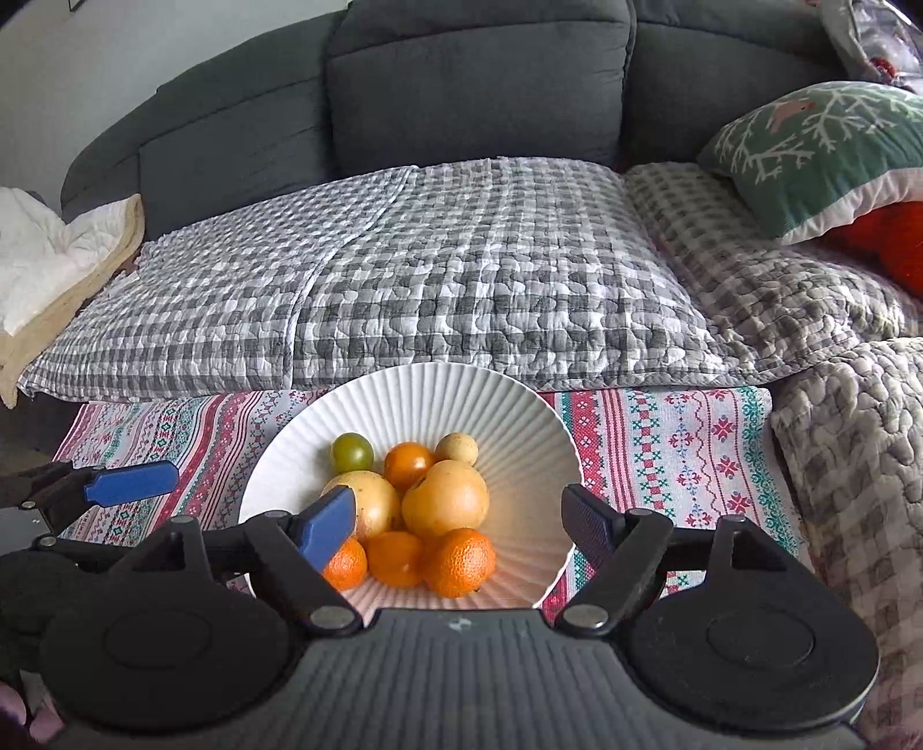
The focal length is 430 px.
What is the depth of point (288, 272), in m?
0.414
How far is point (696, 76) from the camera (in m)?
0.497
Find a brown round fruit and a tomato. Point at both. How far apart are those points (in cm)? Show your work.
Brown round fruit: pixel (450, 498), depth ~ 22.2 cm
Tomato: pixel (408, 462), depth ~ 26.0 cm
Offset across the image ~ 2.9 cm
Depth offset = 26.0 - 22.2 = 3.8 cm
Total distance = sqrt(offset across the image**2 + depth offset**2) = sqrt(2.9**2 + 3.8**2) = 4.8 cm
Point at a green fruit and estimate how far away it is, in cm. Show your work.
Position in the image: (351, 452)
Edges: (331, 454), (372, 449)
Apparent size = sqrt((372 - 331)**2 + (454 - 449)**2) = 41 px
True size ~ 2.7 cm
Depth = focal length * true size / apparent size = 430 * 2.7 / 41 = 28.3 cm
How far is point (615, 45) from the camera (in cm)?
50.9
